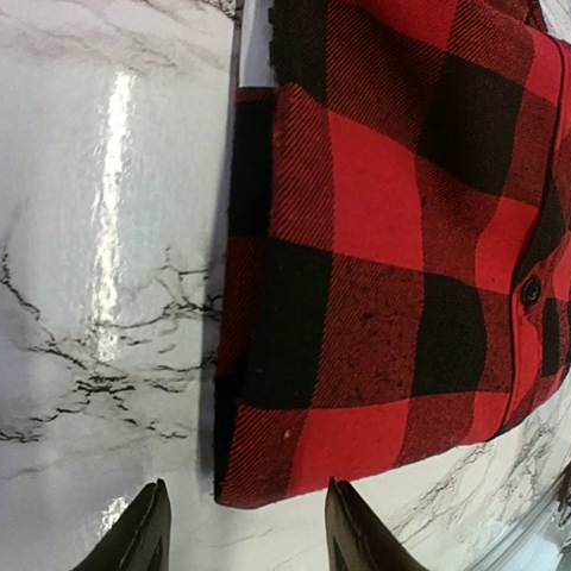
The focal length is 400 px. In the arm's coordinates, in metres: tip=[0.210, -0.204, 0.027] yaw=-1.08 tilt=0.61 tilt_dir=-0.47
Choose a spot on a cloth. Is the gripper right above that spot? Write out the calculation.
Cloth: at (415, 199)
Spot straight below the gripper: (236, 491)
Error right in the picture ≈ 0.060 m
Error up in the picture ≈ 0.079 m
Picture right, in the arm's axes = (cos(yaw), sin(yaw)) = (cos(-1.08), sin(-1.08)) = (0.471, -0.882)
Picture up, in the arm's axes = (-sin(yaw), cos(yaw)) = (0.882, 0.471)
Move = error right × picture right + error up × picture up = 0.060 × (0.471, -0.882) + 0.079 × (0.882, 0.471) = (0.098, -0.016) m
Goal = tip + move = (0.210, -0.204) + (0.098, -0.016) = (0.308, -0.220) m
Length of the move = √(0.098² + (-0.016)²) = 0.099 m
Lined up (within 0.02 m)? 0.099 ≥ 0.02, so no
